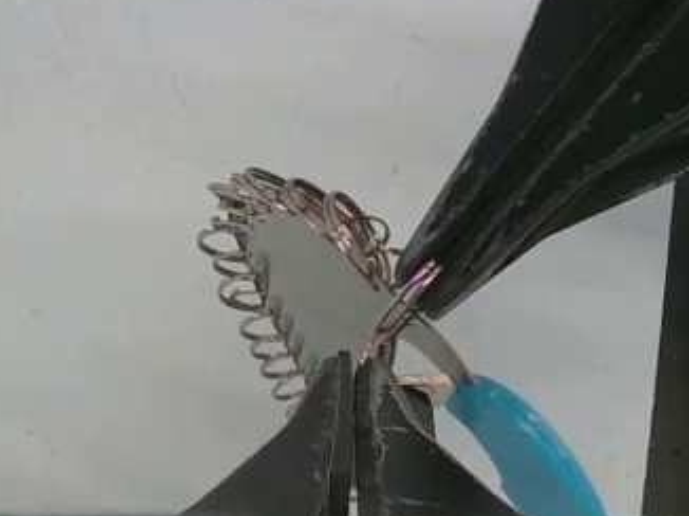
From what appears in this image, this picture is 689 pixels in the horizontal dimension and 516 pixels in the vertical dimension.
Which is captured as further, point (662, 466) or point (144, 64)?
point (144, 64)

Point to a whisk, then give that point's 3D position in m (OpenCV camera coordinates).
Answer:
[288,259], at (-0.013, 0.000, 0.192)

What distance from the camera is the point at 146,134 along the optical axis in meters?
0.497

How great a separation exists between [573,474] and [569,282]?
30.4 cm

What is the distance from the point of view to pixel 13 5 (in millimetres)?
543

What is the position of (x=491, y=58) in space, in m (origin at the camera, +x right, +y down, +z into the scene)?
(0.096, -0.129, 0.537)

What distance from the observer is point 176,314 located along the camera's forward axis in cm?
44.0

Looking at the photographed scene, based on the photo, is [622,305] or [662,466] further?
[622,305]

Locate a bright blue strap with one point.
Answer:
(525, 447)

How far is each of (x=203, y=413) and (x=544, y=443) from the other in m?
0.274

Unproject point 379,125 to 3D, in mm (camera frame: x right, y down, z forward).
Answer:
(21, -80, 506)

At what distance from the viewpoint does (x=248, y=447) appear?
16.00 inches

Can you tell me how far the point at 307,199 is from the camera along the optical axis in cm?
18.4

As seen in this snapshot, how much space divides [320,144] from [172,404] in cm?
17.9

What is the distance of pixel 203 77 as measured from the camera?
520 millimetres

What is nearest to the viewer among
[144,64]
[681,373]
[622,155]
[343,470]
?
[343,470]

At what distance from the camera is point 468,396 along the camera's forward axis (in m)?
0.174

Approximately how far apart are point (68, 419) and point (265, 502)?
0.354 metres

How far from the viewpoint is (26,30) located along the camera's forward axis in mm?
534
